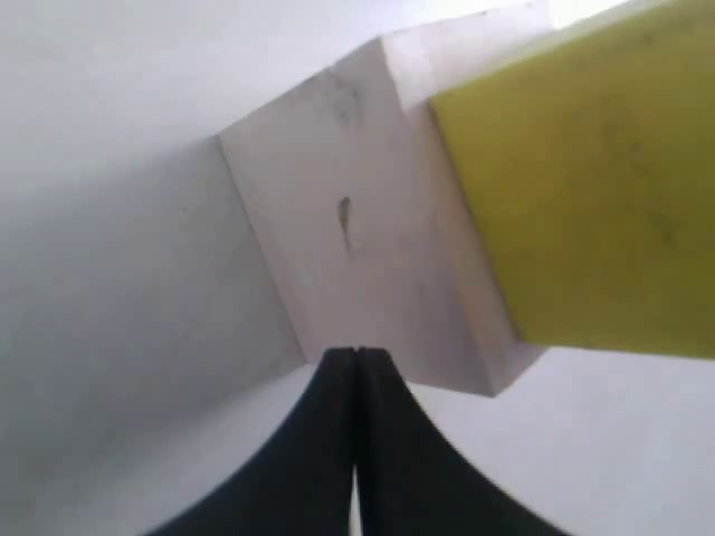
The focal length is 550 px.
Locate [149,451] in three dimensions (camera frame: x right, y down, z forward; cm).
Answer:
(-5.6, 5.7, 15.1)

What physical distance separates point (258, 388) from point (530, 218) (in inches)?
4.05

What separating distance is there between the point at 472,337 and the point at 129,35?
0.411 ft

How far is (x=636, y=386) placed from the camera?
0.313 m

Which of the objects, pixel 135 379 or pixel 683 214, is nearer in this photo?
pixel 683 214

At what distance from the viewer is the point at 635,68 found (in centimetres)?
8.4

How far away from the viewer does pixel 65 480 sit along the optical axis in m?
0.138

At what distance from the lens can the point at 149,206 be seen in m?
0.156

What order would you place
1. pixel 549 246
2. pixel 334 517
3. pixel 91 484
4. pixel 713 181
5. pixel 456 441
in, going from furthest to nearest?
1. pixel 456 441
2. pixel 91 484
3. pixel 549 246
4. pixel 713 181
5. pixel 334 517

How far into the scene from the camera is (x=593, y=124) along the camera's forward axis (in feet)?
0.302

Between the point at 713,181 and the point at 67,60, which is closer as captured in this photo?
the point at 713,181

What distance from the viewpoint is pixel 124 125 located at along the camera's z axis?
0.154 metres

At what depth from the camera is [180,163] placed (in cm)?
16.3

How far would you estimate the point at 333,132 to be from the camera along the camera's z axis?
128mm

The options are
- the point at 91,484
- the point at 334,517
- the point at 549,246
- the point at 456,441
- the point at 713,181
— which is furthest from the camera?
the point at 456,441

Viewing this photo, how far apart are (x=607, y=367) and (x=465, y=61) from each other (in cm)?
23.2

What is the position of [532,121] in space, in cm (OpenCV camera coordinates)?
(3.2, -2.2, 10.0)

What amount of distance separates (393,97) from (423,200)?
2.2 cm

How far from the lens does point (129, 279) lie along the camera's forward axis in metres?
0.151

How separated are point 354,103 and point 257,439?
0.355 ft

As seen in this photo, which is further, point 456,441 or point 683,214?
point 456,441

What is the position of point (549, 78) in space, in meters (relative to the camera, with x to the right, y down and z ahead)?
(0.033, -0.028, 0.094)
